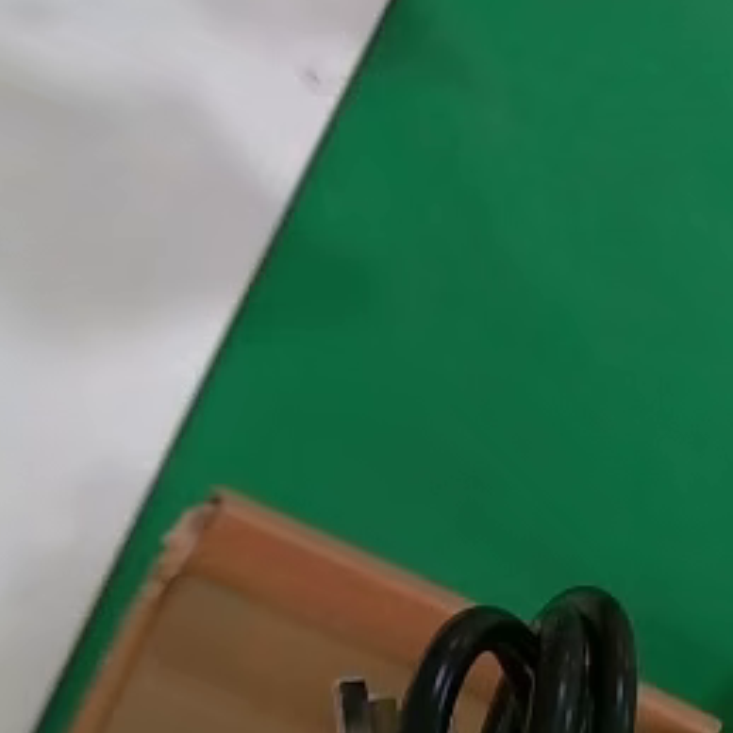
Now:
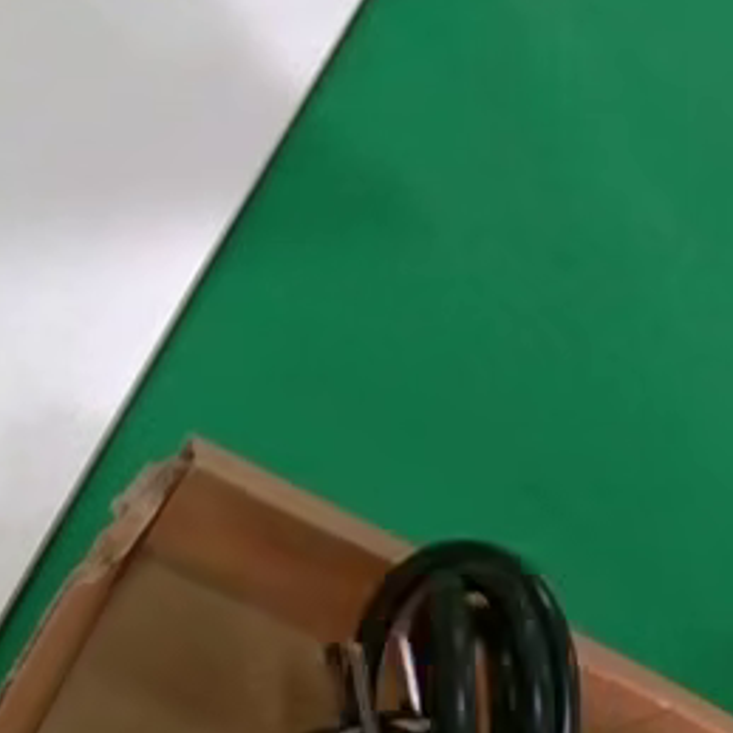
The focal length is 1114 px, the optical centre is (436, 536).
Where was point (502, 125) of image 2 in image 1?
[449, 210]
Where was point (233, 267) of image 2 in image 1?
[240, 344]
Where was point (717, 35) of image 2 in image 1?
[628, 115]
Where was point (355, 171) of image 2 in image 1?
[331, 258]
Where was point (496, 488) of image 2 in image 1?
[452, 506]
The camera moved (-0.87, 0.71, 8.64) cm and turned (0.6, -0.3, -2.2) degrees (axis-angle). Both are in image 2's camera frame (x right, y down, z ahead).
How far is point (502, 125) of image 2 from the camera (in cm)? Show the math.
Match in image 1: (449, 210)
Lens distortion: small
Corrected for the turn = (449, 210) rotated by (-0.6, 0.3, 2.2) degrees = (467, 223)
Shift in y = 223 − 125 = 98 px
Pixels from centre = 223 − 536 = -313 px
Depth = (focal length × move down − pixels from centre × move ahead) ÷ shift = (1114 × 0.71 − (-313) × 8.64) ÷ 98 = (790.94 − (-2704.32)) ÷ 98 = 3495.26 ÷ 98 = 35.7 cm
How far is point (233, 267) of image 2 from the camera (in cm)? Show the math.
Match in image 1: (240, 344)
Lens distortion: small
Corrected for the turn = (240, 344) rotated by (-0.6, 0.3, 2.2) degrees = (254, 349)
Shift in y = 349 − 267 = 82 px
Pixels from centre = 349 − 536 = -187 px
Depth = (focal length × move down − pixels from centre × move ahead) ÷ shift = (1114 × 0.71 − (-187) × 8.64) ÷ 82 = (790.94 − (-1615.68)) ÷ 82 = 2406.62 ÷ 82 = 29.3 cm
